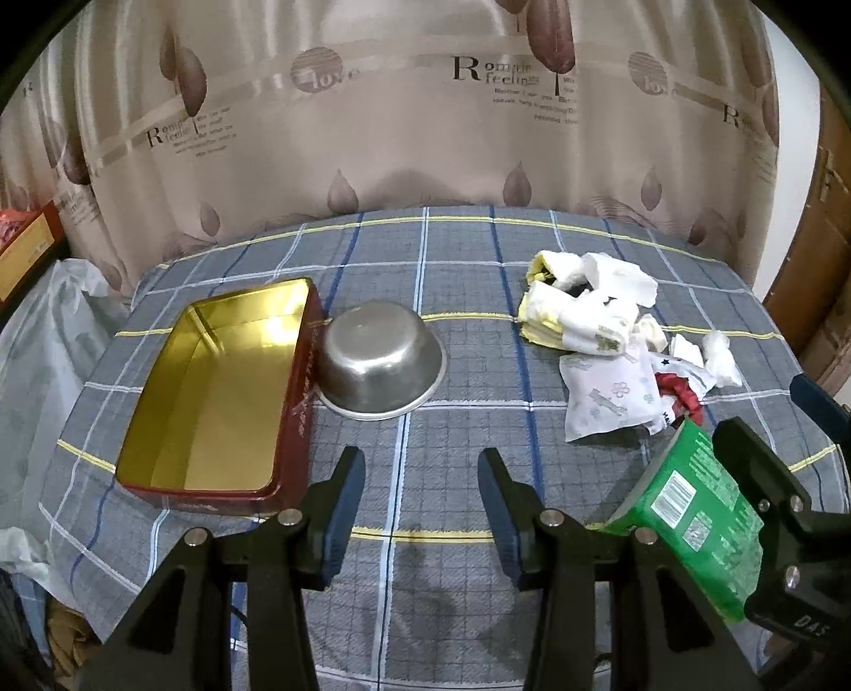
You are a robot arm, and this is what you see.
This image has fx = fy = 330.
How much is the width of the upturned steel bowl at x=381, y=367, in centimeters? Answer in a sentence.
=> The breadth of the upturned steel bowl at x=381, y=367 is about 11.6 cm.
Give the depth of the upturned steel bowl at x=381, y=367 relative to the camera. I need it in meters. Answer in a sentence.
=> The distance between the lens and the upturned steel bowl at x=381, y=367 is 0.253 m.
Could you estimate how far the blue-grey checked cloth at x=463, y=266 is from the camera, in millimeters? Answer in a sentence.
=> The distance from the camera to the blue-grey checked cloth at x=463, y=266 is 398 mm.
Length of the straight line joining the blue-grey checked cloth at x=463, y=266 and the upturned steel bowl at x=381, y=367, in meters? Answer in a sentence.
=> The vector from the blue-grey checked cloth at x=463, y=266 to the upturned steel bowl at x=381, y=367 has a length of 0.211 m.
